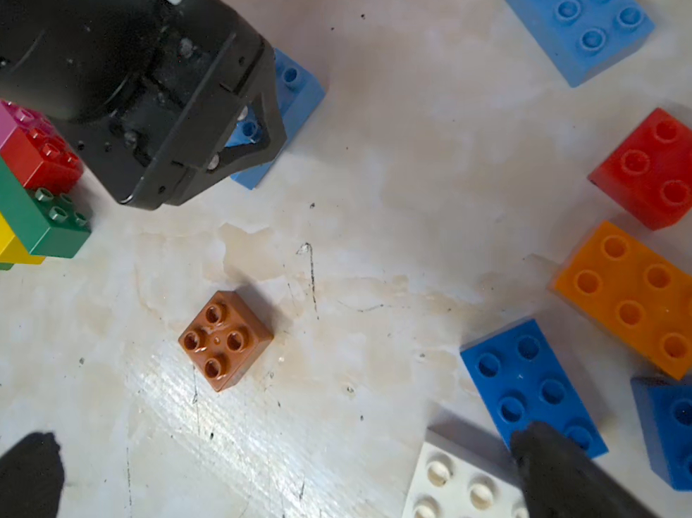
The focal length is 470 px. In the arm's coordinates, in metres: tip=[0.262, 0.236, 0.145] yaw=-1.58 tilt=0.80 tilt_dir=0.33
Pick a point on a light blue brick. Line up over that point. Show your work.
Light blue brick: at (297, 86)
Spot straight below the gripper: (387, 392)
Offset right in the image ≈ -0.034 m
Offset up in the image ≈ 0.137 m
Image right, in the arm's axes = (cos(yaw), sin(yaw)) = (cos(-1.58), sin(-1.58)) = (-0.009, -1.000)
Image up, in the arm's axes = (-sin(yaw), cos(yaw)) = (1.000, -0.009)
Move = offset right * image right + offset up * image up = -0.034 * (-0.009, -1.000) + 0.137 * (1.000, -0.009) = (0.137, 0.033) m
New position = tip + move = (0.262, 0.236) + (0.137, 0.033) = (0.399, 0.269) m
Length of the move = sqrt(0.137^2 + 0.033^2) = 0.141 m
Already lined up (within 0.02 m)? 0.141 >= 0.02, so no
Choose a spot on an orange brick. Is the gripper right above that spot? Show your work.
Orange brick: at (650, 302)
Spot straight below the gripper: (387, 392)
Offset right in the image ≈ 0.102 m
Offset up in the image ≈ 0.035 m
Image right, in the arm's axes = (cos(yaw), sin(yaw)) = (cos(-1.58), sin(-1.58)) = (-0.009, -1.000)
Image up, in the arm's axes = (-sin(yaw), cos(yaw)) = (1.000, -0.009)
Move = offset right * image right + offset up * image up = 0.102 * (-0.009, -1.000) + 0.035 * (1.000, -0.009) = (0.034, -0.102) m
New position = tip + move = (0.262, 0.236) + (0.034, -0.102) = (0.296, 0.134) m
Length of the move = sqrt(0.034^2 + (-0.102)^2) = 0.108 m
Lined up (within 0.02 m)? 0.108 >= 0.02, so no
